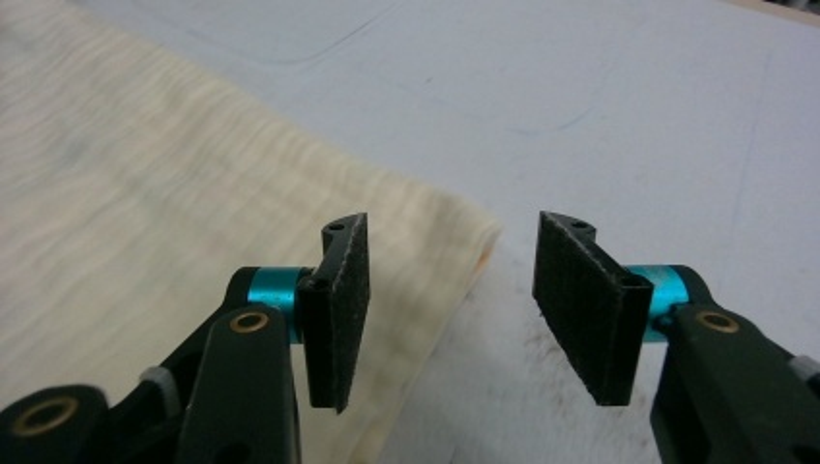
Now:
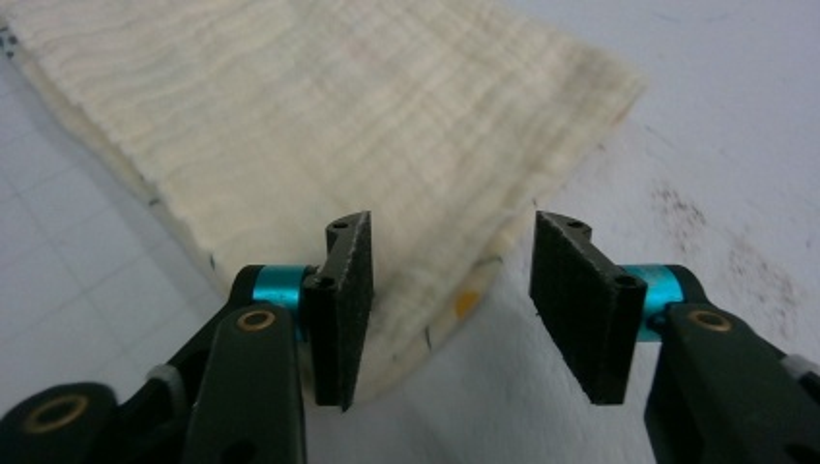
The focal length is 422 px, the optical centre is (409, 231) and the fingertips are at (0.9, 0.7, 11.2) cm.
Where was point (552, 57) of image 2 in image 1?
[411, 209]
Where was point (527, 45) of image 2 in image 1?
[386, 203]
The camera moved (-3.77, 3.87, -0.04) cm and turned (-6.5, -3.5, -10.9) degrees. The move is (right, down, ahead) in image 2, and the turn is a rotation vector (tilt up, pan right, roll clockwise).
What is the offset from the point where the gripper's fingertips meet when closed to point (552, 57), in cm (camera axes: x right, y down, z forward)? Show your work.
Same point in image 1: (411, 209)
Lens distortion: small
Without the rotation = (411, 209) rotated by (6.5, 3.5, 10.9) degrees = (446, 164)
Disparity in y = 164 − 57 = 107 px
Pixels from centre = 164 − 231 = -67 px
Depth = (focal length × move down − pixels from centre × move ahead) ÷ disparity = (422 × 3.87 − (-67) × (-0.04)) ÷ 107 = (1633.14 − 2.68) ÷ 107 = 1630.46 ÷ 107 = 15.2 cm
Right of the camera = (x − centre x) × depth ÷ focal length = (552 − 409) × 15.2 ÷ 422 = 5.2 cm
Down from the camera = (y − centre y) × depth ÷ focal length = (57 − 231) × 15.2 ÷ 422 = -6.3 cm
Offset = (right, down, depth) − fingertips = (5.2, -6.3, 15.2) − (0.9, 0.7, 11.2) = (4.3, -7.0, 4.0) cm
Between the fingers? no
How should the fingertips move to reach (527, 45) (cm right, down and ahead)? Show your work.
Same point in image 1: (386, 203)
Lens distortion: small
Without the rotation = (386, 203) rotated by (6.5, 3.5, 10.9) degrees = (422, 153)
Disparity in y = 153 − 45 = 108 px
Pixels from centre = 153 − 231 = -78 px
Depth = (focal length × move down − pixels from centre × move ahead) ÷ disparity = (422 × 3.87 − (-78) × (-0.04)) ÷ 108 = (1633.14 − 3.12) ÷ 108 = 1630.02 ÷ 108 = 15.1 cm
Right of the camera = (x − centre x) × depth ÷ focal length = (527 − 409) × 15.1 ÷ 422 = 4.2 cm
Down from the camera = (y − centre y) × depth ÷ focal length = (45 − 231) × 15.1 ÷ 422 = -6.7 cm
Offset = (right, down, depth) − fingertips = (4.2, -6.7, 15.1) − (0.9, 0.7, 11.2) = (3.3, -7.4, 3.9) cm
Between the fingers? no
